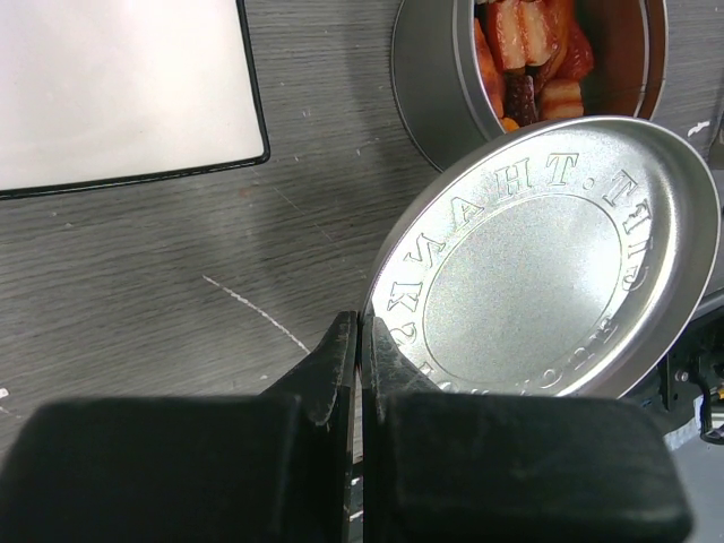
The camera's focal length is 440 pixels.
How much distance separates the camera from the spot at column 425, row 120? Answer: Its depth is about 23.0 centimeters.
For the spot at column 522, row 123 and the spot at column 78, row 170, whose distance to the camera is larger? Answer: I think the spot at column 522, row 123.
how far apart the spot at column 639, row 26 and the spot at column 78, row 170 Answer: About 28.9 centimeters apart.
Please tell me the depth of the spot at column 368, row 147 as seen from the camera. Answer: The camera is 23.8 centimeters from the spot at column 368, row 147.
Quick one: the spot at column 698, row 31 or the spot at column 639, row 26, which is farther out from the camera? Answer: The spot at column 698, row 31 is deeper.
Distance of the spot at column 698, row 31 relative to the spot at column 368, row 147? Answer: About 31.1 centimeters.
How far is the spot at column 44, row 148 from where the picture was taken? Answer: The spot at column 44, row 148 sits about 16.3 centimeters away.
